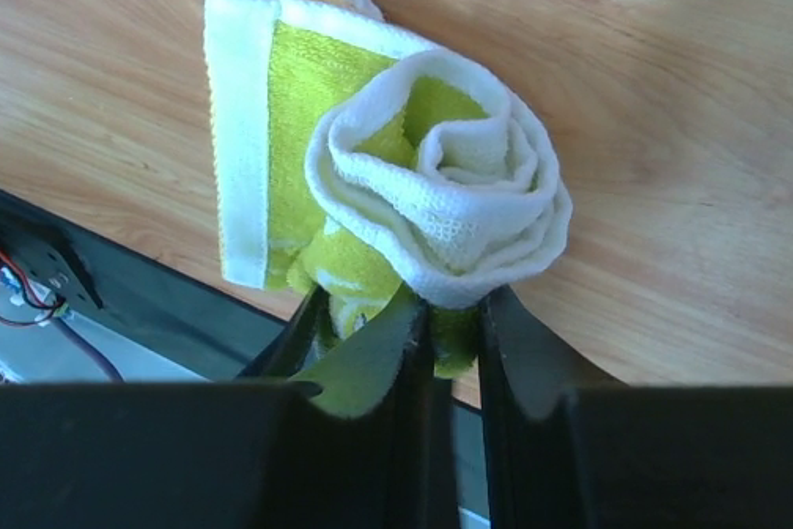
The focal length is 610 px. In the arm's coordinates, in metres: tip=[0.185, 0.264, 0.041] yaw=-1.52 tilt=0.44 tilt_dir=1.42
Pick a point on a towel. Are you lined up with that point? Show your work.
Towel: pixel (379, 162)
Going straight down, the gripper lands at: (502, 199)
Gap right in the image ~ -0.011 m
Gap up in the image ~ 0.041 m
Image right, in the arm's axes = (cos(yaw), sin(yaw)) = (cos(-1.52), sin(-1.52)) = (0.051, -0.999)
Image up, in the arm's axes = (-sin(yaw), cos(yaw)) = (0.999, 0.051)
Move = gap right * image right + gap up * image up = -0.011 * (0.051, -0.999) + 0.041 * (0.999, 0.051) = (0.040, 0.013) m
Target = tip + move = (0.185, 0.264) + (0.040, 0.013) = (0.225, 0.277) m
Distance to move = sqrt(0.040**2 + 0.013**2) = 0.042 m
Lined up (within 0.02 m)? 0.042 >= 0.02, so no
